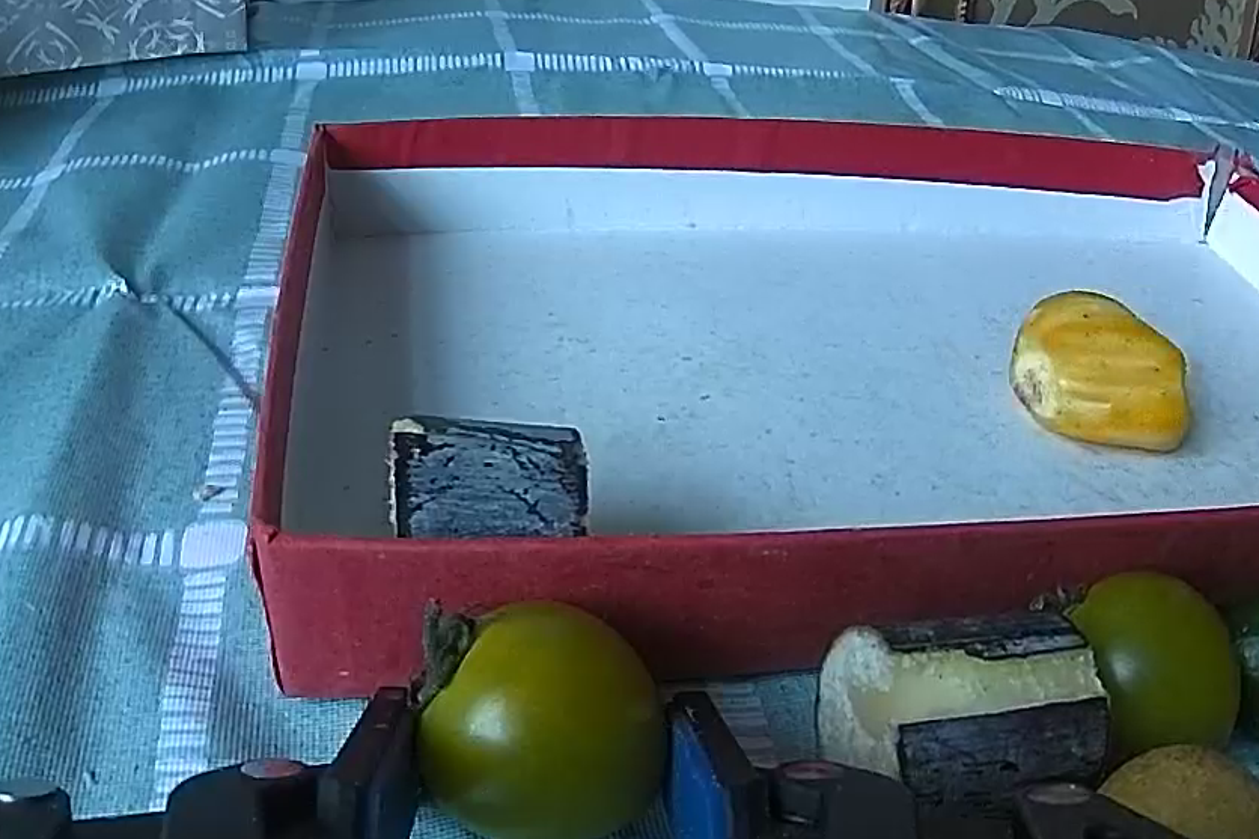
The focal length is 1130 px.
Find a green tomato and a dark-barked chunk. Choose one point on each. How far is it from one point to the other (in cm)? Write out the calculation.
Green tomato: pixel (541, 722), depth: about 13.4 cm
Dark-barked chunk: pixel (488, 478), depth: about 17.1 cm
Gap in the image plane: about 3.0 cm
Depth gap = 17.1 - 13.4 = 3.7 cm
Straight-line distance = sqrt(gap in the image plane^2 + depth gap^2) = sqrt(3.0^2 + 3.7^2) = 4.8 cm
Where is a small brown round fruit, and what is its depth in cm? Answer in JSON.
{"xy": [1196, 802], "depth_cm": 13.4}
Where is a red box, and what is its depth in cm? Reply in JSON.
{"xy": [902, 568], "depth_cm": 17.0}
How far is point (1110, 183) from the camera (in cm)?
35.0
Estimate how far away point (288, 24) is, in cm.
53.3
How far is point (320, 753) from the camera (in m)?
0.168
